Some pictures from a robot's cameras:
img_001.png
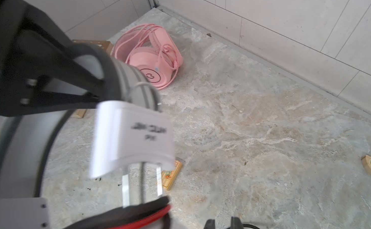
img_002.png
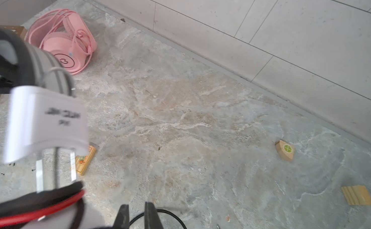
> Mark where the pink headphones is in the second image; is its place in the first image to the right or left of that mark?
right
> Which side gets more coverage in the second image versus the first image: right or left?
right
